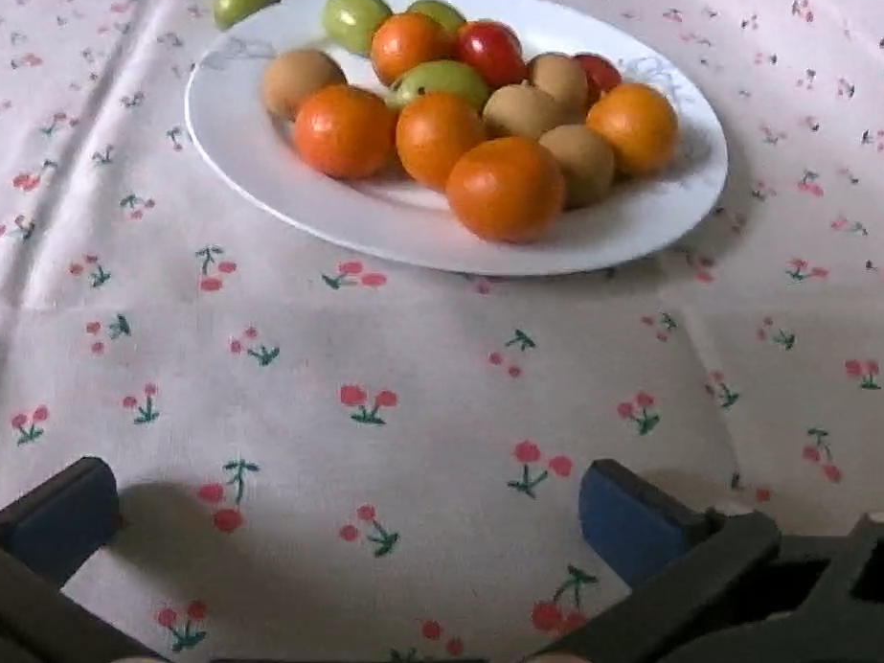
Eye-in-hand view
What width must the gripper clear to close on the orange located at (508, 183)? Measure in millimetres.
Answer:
About 31 mm.
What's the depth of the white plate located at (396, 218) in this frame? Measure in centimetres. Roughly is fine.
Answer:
About 21 cm.
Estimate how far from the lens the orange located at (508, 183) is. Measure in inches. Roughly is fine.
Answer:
About 7 in.
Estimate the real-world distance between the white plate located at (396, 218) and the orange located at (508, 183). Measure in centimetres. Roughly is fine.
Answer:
About 4 cm.
